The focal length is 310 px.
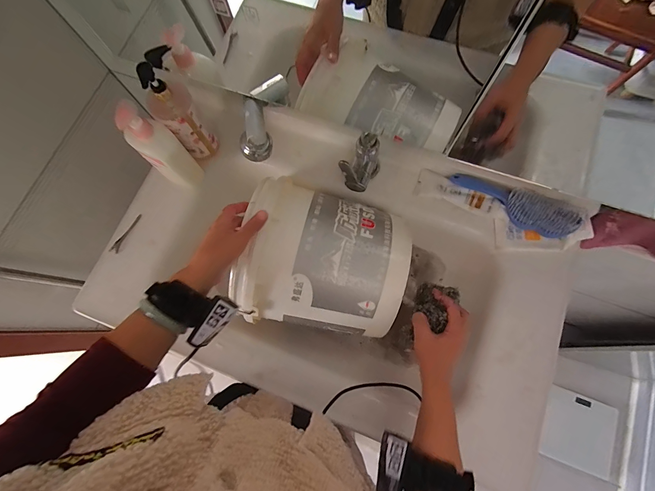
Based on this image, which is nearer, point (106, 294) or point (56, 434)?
point (56, 434)

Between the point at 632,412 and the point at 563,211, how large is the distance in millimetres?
1332

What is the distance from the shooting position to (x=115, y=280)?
56.9 centimetres

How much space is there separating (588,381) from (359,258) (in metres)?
1.57

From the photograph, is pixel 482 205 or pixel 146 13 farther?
pixel 146 13

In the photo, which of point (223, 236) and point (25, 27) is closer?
point (223, 236)

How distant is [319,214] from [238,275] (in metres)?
0.15

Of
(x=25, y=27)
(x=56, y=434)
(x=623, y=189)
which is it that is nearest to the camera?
(x=56, y=434)

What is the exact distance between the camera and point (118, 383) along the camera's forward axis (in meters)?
0.36

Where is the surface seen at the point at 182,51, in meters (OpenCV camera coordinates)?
(-0.236, -0.316, 0.510)

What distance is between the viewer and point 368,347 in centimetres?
63.6

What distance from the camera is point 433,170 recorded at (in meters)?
0.59

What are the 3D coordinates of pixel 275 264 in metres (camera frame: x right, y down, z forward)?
(-0.077, 0.028, 0.466)

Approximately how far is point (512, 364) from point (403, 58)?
0.61m

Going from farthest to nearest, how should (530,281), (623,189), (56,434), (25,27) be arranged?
(623,189), (25,27), (530,281), (56,434)

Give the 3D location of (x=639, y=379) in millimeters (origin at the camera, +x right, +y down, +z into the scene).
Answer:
(1262, 544, 1268)

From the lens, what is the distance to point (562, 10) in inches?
20.99

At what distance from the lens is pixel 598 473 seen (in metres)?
1.19

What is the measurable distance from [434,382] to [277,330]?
31.4cm

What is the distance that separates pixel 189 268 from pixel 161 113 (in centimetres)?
27.1

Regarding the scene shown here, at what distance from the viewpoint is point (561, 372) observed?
1479mm

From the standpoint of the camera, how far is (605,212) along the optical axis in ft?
1.77

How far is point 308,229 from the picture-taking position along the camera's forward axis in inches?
18.83
